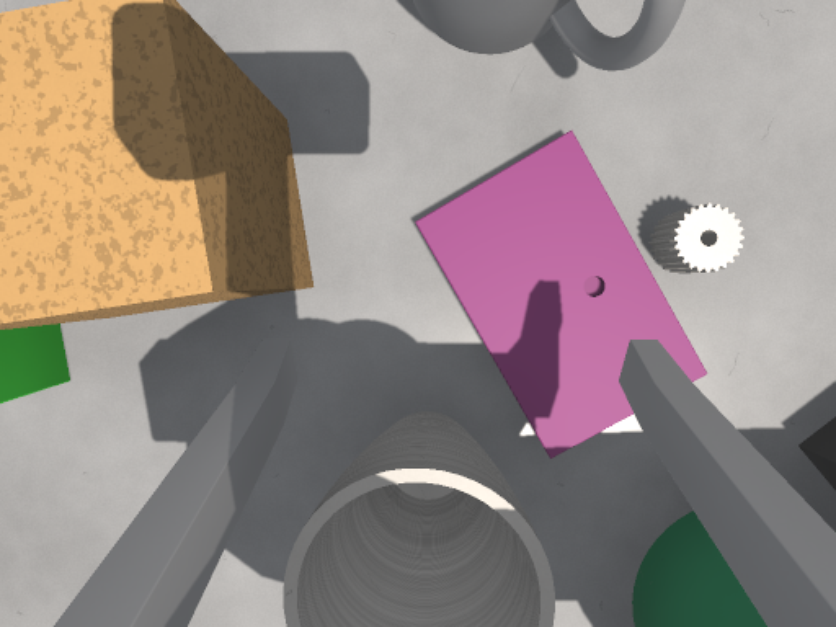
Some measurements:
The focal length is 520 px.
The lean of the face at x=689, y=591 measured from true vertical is 4°.
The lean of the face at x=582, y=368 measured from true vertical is 90°.
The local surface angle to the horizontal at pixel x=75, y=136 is 0°.
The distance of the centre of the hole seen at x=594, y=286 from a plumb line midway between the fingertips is 0.058 m.
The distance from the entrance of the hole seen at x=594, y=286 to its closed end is 0.004 m.
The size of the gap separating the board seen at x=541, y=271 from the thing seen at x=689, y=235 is 0.006 m.
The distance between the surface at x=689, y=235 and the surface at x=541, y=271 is 0.053 m.
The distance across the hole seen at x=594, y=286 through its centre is 0.008 m.
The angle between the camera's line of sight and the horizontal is 86°.
